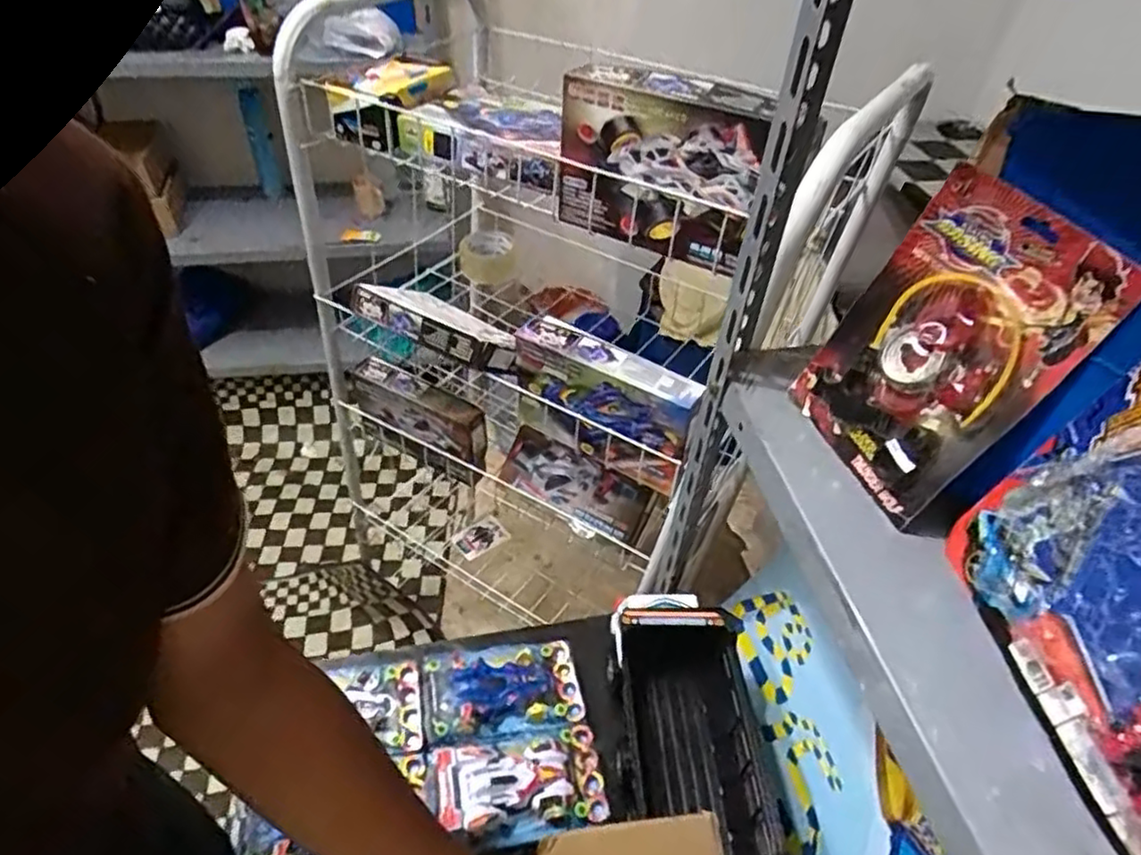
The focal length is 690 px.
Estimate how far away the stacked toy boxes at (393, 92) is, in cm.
85.5
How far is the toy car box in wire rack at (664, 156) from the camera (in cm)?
64.6
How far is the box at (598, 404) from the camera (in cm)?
82.1
